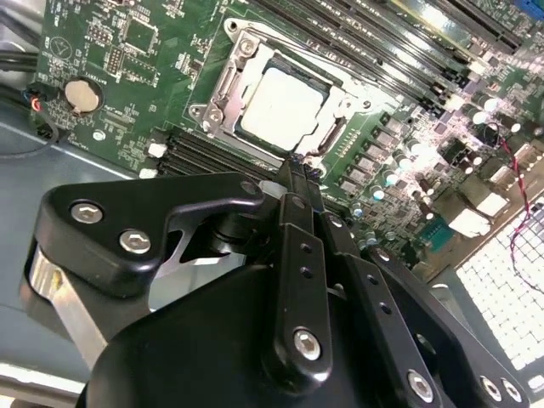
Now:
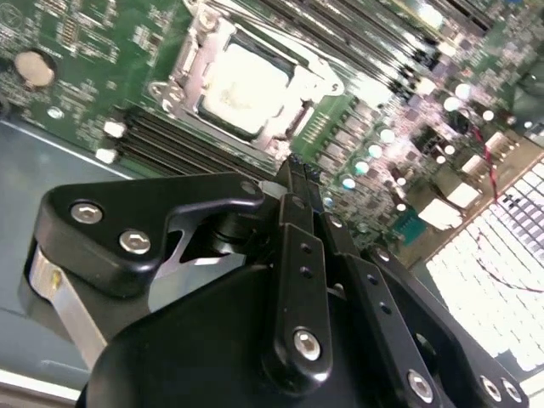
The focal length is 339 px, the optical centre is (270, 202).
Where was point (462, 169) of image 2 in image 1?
[490, 179]
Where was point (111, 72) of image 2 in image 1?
[153, 96]
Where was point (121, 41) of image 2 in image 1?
[164, 67]
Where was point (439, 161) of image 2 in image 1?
[467, 171]
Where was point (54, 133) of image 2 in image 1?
[97, 154]
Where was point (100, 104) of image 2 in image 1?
[142, 126]
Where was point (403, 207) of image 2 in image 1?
[431, 216]
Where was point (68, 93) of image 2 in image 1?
[111, 117]
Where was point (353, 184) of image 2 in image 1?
[382, 195]
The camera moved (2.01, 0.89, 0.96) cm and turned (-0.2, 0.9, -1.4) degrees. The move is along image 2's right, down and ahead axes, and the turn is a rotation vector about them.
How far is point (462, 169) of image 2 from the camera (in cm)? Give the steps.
In image 1: (490, 179)
Lens distortion: small
With the camera's turn undone = (490, 179) rotated by (0.2, -0.9, 1.4) degrees = (483, 183)
Disparity in x = 483 − 462 = 21 px
Pixels from centre = 483 − 270 = 213 px
Depth = (focal length × move right − pixels from centre × move ahead) / disparity = (339 × 2.01 − 213 × 0.96) / 21 = (681.39 − 204.48) / 21 = 476.91 / 21 = 22.7 cm
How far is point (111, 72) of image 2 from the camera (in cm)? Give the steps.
In image 1: (153, 96)
Lens distortion: small
With the camera's turn undone = (153, 96) rotated by (0.2, -0.9, 1.4) degrees = (150, 91)
Disparity in x = 150 − 111 = 39 px
Pixels from centre = 150 − 270 = -120 px
Depth = (focal length × move right − pixels from centre × move ahead) / disparity = (339 × 2.01 − (-120) × 0.96) / 39 = (681.39 − (-115.2)) / 39 = 796.59 / 39 = 20.4 cm
